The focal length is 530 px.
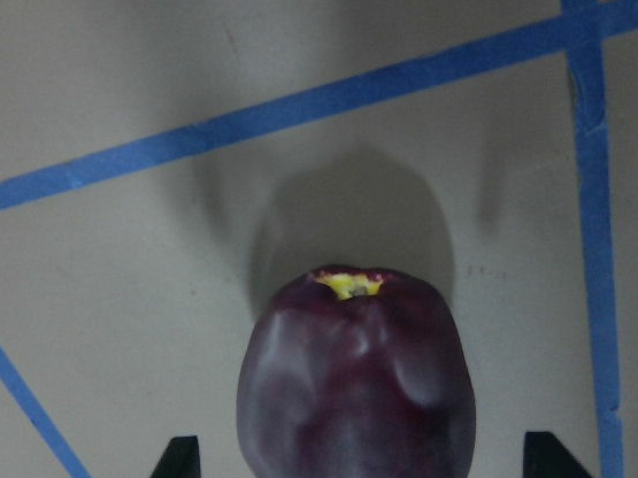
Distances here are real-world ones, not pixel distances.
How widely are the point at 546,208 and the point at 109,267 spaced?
0.510 feet

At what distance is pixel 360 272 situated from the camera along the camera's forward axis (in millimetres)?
176

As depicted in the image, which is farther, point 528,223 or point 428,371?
point 528,223

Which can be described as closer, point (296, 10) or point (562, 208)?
point (296, 10)

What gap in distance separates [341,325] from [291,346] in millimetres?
16

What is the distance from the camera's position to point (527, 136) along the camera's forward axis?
0.169 m

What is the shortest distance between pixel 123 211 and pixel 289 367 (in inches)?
3.25

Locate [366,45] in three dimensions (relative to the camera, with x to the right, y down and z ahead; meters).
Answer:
(0.014, -0.057, 0.159)

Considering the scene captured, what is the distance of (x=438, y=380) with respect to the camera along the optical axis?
0.502 feet

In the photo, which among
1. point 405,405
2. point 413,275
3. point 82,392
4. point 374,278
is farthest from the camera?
point 82,392

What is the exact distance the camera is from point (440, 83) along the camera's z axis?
16.3cm

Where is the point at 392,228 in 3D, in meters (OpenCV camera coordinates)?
(0.025, -0.004, 0.185)

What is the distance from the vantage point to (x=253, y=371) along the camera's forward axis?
0.162 meters

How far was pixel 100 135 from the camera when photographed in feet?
0.572

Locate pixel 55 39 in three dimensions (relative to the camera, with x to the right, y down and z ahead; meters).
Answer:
(-0.079, -0.060, 0.162)

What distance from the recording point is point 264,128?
17.1 cm

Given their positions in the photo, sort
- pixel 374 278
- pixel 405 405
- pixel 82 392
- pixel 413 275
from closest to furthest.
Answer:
pixel 405 405
pixel 374 278
pixel 413 275
pixel 82 392

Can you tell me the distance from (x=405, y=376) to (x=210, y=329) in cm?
8.9

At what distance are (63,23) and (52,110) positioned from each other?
28mm

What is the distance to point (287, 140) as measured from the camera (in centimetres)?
17.3

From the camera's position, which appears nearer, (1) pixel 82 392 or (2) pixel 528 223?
(2) pixel 528 223

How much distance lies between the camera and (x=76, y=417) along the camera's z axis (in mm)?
231
